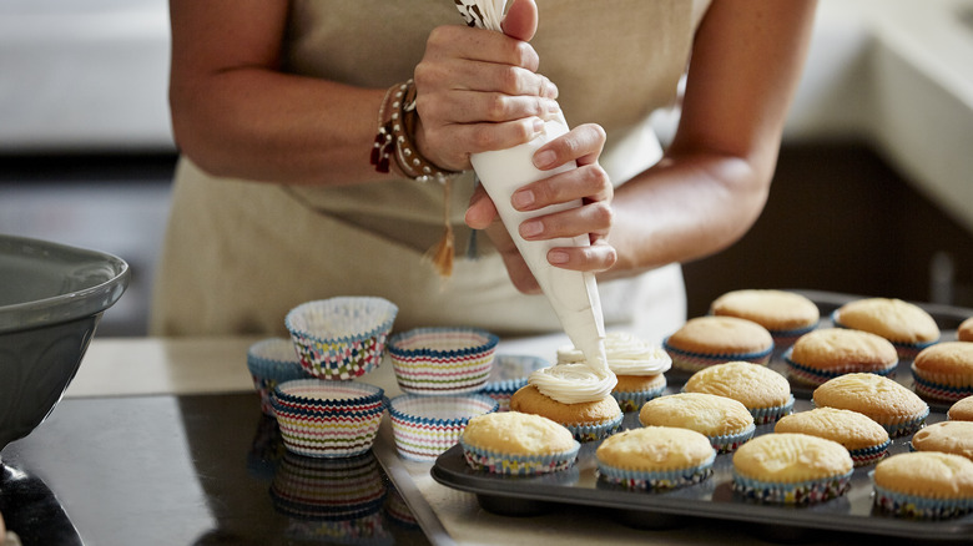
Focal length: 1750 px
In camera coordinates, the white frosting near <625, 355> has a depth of 117.6 cm.
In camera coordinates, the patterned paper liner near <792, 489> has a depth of 98.4 cm.
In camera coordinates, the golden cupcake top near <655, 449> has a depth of 100.6 cm.
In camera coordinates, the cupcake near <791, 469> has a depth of 98.4 cm.
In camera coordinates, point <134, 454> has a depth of 112.4 cm.
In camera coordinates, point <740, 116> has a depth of 140.9 cm.
